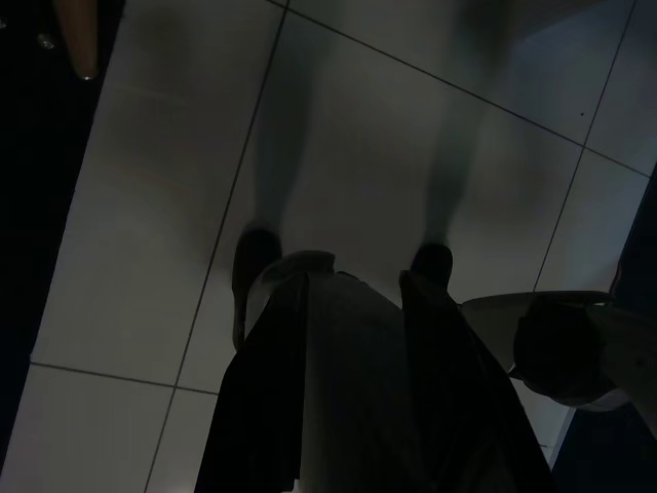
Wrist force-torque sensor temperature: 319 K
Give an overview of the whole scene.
This is a dim view looking down at a pale tiled floor, with the dark tips of two shoes near the middle. Dark shapes fill the bottom center, and a pale curved object with a dark round part sits at the right. A brownish-orange object with a rounded end pokes in at the top left against a black area.
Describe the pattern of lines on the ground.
A grid of thin dark lines
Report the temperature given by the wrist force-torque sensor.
The wrist force-torque sensor temperature is 319 K.
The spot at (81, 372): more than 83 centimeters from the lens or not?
No.
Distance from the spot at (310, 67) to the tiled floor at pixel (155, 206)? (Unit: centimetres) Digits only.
28.0
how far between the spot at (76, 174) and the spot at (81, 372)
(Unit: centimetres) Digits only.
25.9
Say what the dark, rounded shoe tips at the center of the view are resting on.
The dark shoe tips are resting on the pale tiled floor.
